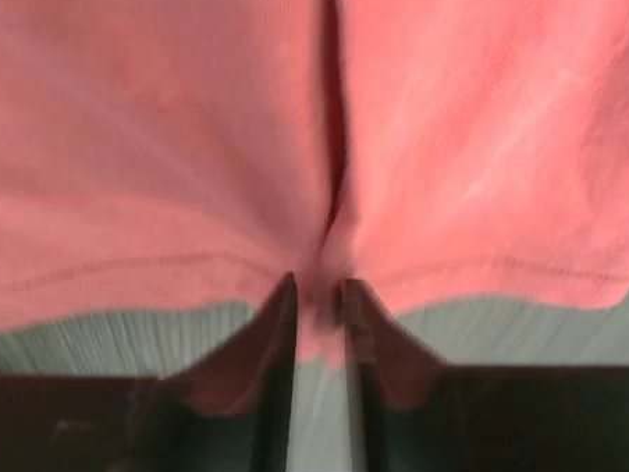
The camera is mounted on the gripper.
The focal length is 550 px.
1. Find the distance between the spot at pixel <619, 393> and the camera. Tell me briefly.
Depth: 33 mm.
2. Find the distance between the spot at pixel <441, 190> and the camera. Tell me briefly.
Depth: 140 mm.
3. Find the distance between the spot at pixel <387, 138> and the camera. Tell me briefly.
Depth: 124 mm.
